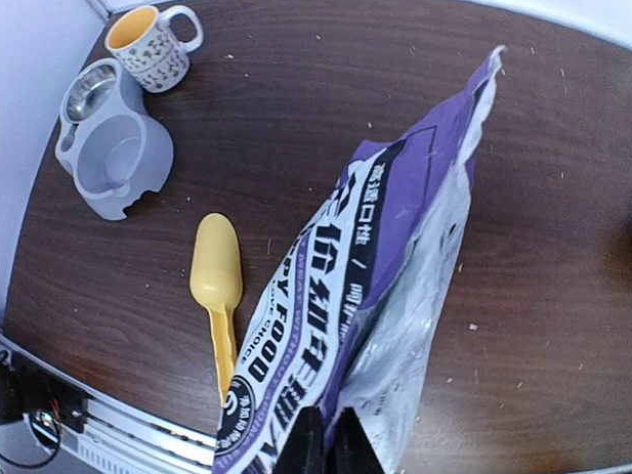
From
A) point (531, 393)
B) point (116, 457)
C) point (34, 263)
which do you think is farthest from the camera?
point (34, 263)

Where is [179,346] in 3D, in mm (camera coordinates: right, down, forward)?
(-167, 134, 390)

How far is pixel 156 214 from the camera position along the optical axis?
434 millimetres

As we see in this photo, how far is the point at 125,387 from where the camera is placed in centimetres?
38.7

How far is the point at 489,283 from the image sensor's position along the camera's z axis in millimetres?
359

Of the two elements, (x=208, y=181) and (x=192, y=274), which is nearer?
(x=192, y=274)

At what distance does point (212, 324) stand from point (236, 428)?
19.2cm

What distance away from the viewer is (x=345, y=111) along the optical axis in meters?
0.429

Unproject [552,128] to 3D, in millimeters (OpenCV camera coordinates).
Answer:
(326, -150, 386)

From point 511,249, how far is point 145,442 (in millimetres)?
522

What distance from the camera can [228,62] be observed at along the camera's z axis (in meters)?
0.477

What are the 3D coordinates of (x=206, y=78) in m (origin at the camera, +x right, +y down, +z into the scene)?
(-0.168, -0.242, 0.476)

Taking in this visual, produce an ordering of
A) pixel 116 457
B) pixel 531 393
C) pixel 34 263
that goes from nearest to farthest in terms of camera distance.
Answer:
1. pixel 531 393
2. pixel 116 457
3. pixel 34 263

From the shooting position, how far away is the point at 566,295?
1.115 feet

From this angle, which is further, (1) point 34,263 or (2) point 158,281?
(1) point 34,263

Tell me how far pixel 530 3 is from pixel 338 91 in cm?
40.9

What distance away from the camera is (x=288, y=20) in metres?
0.483

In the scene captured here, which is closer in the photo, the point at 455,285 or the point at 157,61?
the point at 455,285

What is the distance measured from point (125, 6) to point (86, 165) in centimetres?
45.3

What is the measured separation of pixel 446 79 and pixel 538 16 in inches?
10.52

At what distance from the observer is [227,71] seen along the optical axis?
47.3 centimetres

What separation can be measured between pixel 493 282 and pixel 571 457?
0.862ft

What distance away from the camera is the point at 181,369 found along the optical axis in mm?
383
